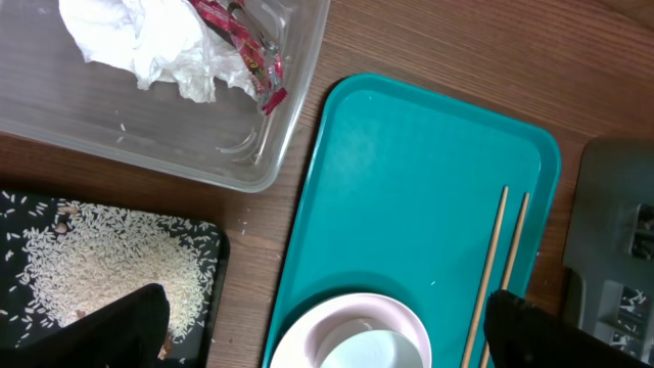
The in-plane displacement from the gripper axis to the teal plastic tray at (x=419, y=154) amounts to 0.103 m to the right and 0.062 m down.
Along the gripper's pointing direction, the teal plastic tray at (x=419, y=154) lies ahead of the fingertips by 0.281 m.
